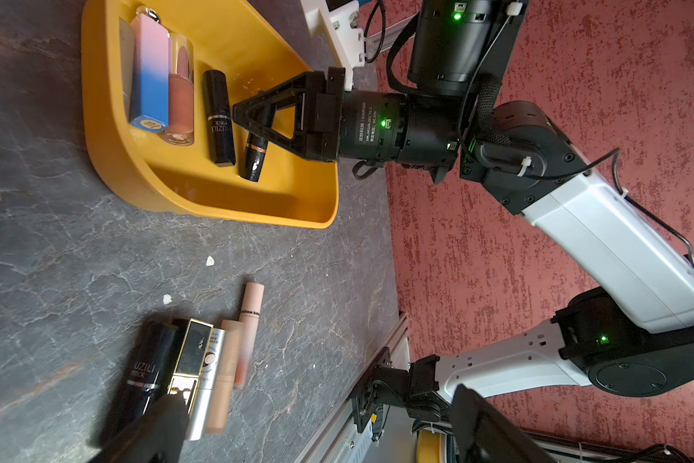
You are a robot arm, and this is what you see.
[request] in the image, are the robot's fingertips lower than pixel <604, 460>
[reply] no
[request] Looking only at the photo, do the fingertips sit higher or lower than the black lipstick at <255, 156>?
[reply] lower
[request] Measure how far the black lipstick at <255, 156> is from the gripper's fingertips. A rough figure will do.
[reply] 24 cm
